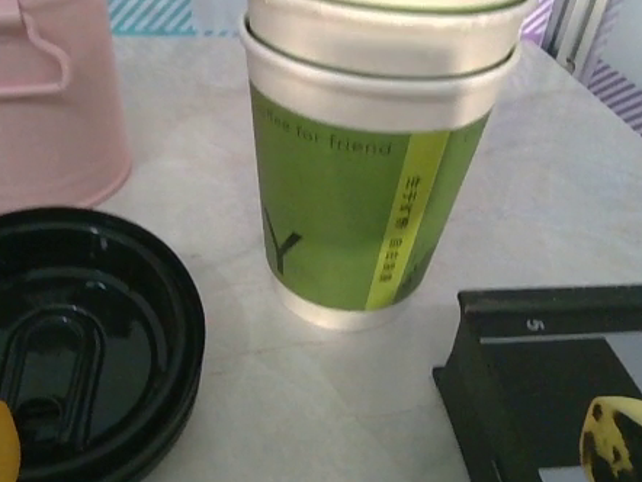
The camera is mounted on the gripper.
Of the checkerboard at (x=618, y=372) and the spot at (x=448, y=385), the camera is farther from the spot at (x=448, y=385).
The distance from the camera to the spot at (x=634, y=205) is 0.311 m.
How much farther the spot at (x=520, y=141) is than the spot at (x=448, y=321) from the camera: 0.120 m.
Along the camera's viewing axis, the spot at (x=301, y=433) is 0.190 m out.
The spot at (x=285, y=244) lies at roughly 0.204 m from the camera.
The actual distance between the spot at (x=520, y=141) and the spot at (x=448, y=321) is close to 0.168 m.
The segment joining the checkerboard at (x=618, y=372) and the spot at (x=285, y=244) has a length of 0.110 m.
